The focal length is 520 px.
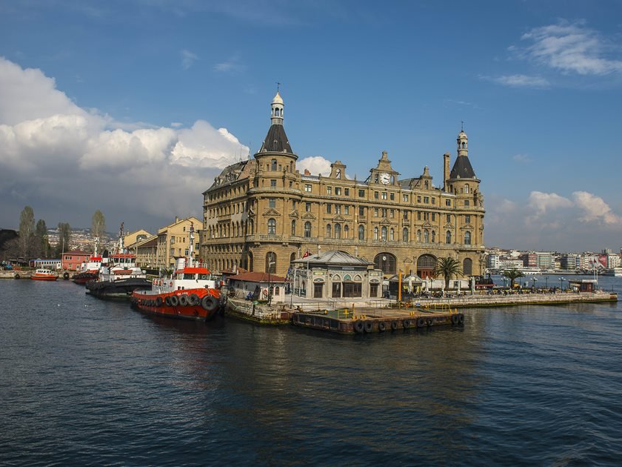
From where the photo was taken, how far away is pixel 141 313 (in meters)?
73.1

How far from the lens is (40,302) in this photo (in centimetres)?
8071

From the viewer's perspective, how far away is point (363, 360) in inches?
1663

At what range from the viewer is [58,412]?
28600mm

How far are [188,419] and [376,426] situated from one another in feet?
32.8

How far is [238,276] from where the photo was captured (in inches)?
3112

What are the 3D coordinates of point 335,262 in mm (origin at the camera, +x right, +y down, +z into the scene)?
(3263, 3992, 70759)

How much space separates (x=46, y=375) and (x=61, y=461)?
15.0m

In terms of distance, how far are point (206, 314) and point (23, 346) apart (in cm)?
2153

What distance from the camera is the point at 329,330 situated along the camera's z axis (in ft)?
181

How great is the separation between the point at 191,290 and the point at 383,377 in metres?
35.0

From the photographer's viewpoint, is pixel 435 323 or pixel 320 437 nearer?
pixel 320 437

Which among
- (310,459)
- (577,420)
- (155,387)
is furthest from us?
(155,387)

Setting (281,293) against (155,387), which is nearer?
(155,387)

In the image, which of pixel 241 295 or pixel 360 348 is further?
pixel 241 295

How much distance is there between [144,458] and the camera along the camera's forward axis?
75.8ft

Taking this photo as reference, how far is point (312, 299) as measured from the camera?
2739 inches

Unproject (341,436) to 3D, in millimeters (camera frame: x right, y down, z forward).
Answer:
(1516, 9979, 25766)

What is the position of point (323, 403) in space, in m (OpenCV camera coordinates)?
(0.76, 9.95, 30.63)

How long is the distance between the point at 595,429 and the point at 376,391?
40.5ft

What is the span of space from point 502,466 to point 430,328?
39395mm

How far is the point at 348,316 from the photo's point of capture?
58.2 m

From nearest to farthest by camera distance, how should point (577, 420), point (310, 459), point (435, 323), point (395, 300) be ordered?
point (310, 459) < point (577, 420) < point (435, 323) < point (395, 300)
